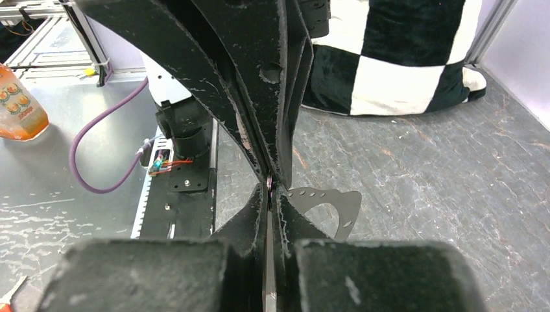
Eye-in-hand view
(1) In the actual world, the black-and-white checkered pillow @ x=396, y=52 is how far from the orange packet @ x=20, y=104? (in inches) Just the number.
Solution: 27.9
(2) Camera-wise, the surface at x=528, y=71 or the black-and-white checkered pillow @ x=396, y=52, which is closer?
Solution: black-and-white checkered pillow @ x=396, y=52
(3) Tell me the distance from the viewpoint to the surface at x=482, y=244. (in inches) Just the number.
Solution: 17.0
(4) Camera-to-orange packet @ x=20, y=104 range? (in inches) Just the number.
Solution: 20.7
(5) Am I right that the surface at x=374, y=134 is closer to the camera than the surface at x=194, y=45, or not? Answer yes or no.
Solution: No
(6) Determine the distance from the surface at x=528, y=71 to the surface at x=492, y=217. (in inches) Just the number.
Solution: 16.9
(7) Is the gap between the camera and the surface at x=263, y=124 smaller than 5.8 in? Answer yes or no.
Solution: Yes
